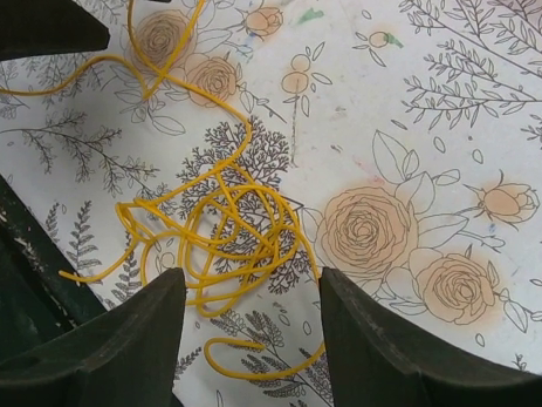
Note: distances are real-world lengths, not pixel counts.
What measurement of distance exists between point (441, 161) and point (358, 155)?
34 millimetres

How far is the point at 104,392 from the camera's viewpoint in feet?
0.225

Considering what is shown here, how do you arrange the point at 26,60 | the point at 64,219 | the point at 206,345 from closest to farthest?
the point at 206,345 → the point at 64,219 → the point at 26,60

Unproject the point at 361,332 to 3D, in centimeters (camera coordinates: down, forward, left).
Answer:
(2.5, 9.0, -1.8)

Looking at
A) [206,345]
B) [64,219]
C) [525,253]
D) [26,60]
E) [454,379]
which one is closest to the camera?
[454,379]

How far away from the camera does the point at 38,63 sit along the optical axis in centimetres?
26.5

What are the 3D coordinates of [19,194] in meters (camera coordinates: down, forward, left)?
(-0.005, 0.245, 0.137)

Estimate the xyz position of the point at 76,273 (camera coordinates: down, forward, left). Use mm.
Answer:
(37, 235, 102)

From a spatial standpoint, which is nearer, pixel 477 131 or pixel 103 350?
pixel 103 350

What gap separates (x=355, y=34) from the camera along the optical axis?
0.216 metres

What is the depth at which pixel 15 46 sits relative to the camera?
0.184 m

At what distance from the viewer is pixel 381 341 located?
0.085 m

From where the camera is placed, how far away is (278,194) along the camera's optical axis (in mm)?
206

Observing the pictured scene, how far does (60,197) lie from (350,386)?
193 mm

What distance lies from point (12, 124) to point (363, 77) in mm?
196

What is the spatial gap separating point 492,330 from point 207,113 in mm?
155

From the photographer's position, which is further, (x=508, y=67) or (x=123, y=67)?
(x=123, y=67)

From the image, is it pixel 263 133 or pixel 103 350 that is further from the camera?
pixel 263 133

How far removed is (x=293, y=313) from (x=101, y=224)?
4.20 inches

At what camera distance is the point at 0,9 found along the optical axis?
7.20 inches

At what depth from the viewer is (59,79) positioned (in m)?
0.257

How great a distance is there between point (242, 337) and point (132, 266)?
6.4 centimetres

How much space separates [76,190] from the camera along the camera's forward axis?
236mm
